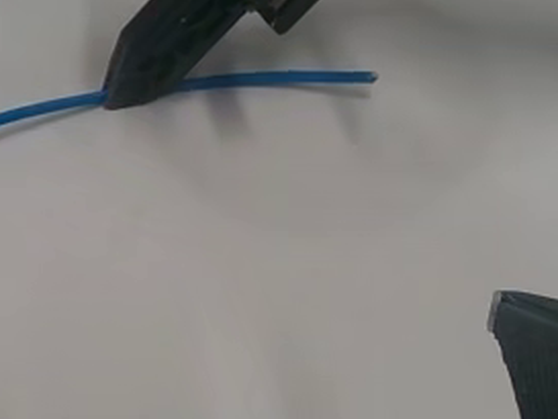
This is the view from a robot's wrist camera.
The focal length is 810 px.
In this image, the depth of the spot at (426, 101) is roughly 39.6 cm.
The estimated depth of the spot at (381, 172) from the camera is 35.8 cm.
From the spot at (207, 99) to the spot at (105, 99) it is 5.1 cm.
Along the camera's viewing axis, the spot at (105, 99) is 40.1 cm out.
